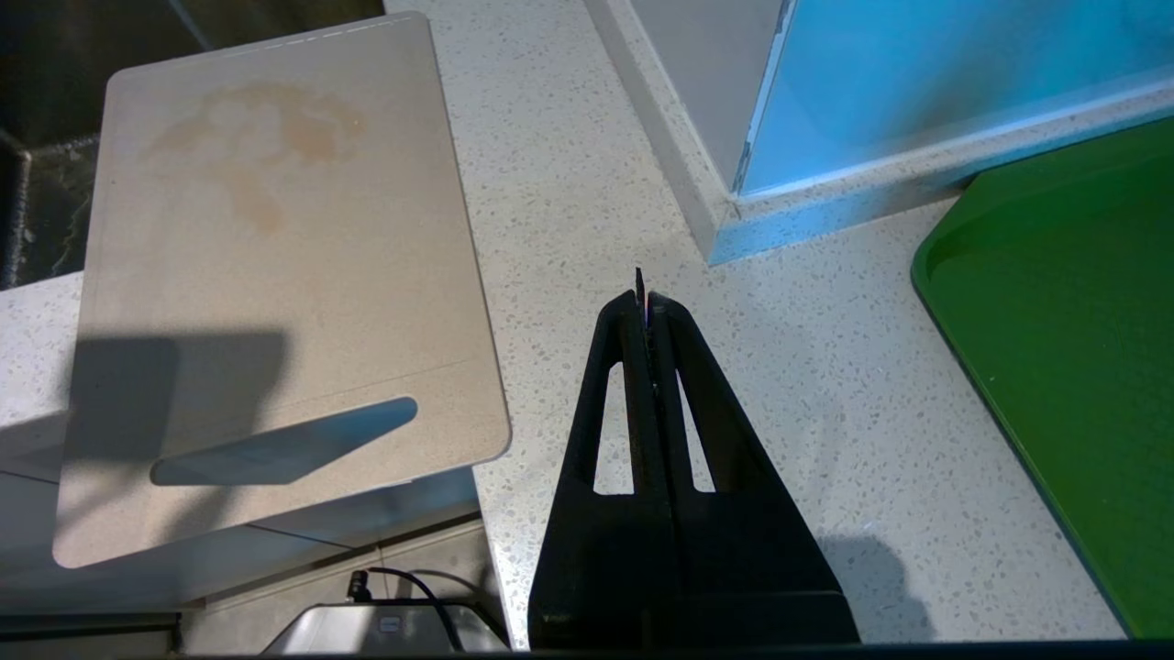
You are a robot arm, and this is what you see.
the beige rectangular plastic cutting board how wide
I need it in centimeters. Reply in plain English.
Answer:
Around 25.8 cm, I'd say.
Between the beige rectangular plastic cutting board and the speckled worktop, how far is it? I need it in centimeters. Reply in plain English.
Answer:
About 21.6 cm apart.
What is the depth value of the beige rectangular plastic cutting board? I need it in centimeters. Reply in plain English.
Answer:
Roughly 38.8 cm.
